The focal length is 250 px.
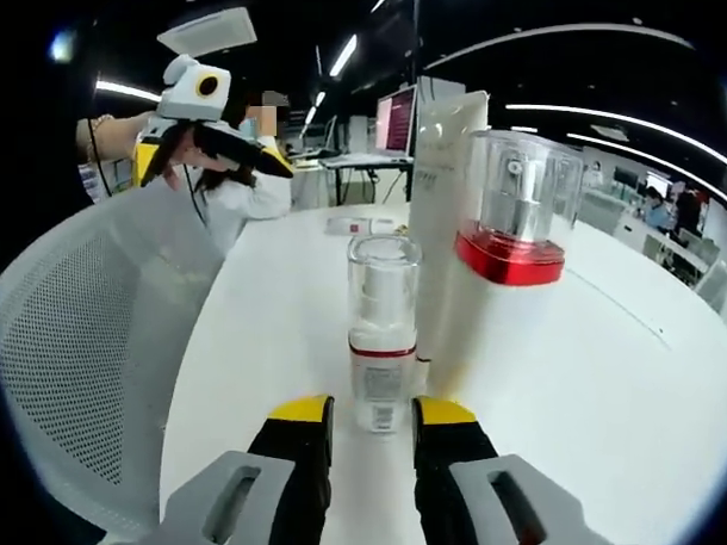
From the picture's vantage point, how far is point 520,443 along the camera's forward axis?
116 millimetres

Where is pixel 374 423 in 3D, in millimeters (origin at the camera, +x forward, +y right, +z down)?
(123, 6, 85)

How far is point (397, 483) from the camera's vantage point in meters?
0.106

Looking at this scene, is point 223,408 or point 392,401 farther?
point 223,408

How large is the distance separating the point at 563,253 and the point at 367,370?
91mm

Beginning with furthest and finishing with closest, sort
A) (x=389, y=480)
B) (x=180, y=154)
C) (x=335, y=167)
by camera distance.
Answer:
(x=335, y=167), (x=180, y=154), (x=389, y=480)

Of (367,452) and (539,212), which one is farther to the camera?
(367,452)

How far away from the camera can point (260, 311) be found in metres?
0.259

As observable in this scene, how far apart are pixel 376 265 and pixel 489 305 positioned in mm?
41

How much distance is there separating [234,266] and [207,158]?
0.183 meters

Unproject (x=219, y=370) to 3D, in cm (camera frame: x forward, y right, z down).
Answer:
(18.1, -12.6, 8.3)

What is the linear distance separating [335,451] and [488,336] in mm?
118

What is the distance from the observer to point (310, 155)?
1.511 meters

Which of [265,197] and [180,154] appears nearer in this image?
[180,154]

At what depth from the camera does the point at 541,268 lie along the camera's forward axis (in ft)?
0.221

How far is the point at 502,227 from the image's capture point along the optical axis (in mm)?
74

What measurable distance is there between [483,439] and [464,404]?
0.041 metres

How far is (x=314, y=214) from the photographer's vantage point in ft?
2.055

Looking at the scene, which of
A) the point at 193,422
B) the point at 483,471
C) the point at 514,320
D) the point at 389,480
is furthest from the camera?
the point at 193,422

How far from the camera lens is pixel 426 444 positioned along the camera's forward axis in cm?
6.7

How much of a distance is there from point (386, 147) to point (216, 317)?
82.3 centimetres

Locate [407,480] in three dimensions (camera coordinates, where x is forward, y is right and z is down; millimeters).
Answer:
(108, 24, 121)

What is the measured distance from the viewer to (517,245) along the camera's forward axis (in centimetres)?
7.0
